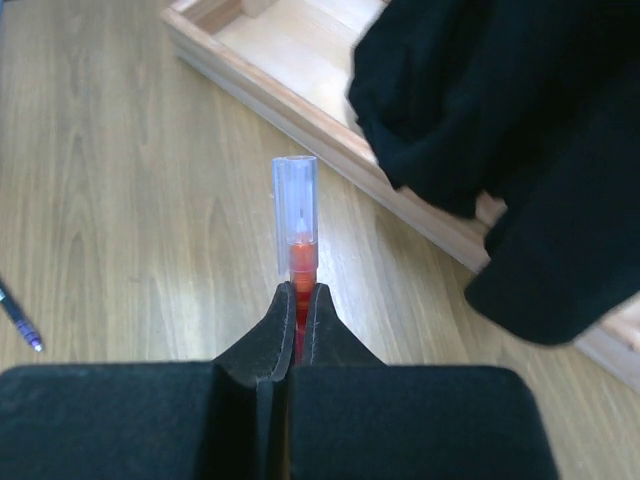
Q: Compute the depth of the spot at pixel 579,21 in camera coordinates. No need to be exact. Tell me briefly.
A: Close to 6 inches.
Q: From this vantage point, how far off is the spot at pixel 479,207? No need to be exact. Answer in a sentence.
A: It's about 12 inches away.
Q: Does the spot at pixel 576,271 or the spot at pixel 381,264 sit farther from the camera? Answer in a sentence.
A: The spot at pixel 381,264 is the farther one.
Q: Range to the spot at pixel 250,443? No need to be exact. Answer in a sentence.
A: It's roughly 2 inches from the lens.
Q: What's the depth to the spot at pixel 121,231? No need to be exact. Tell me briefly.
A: Estimated at 15 inches.
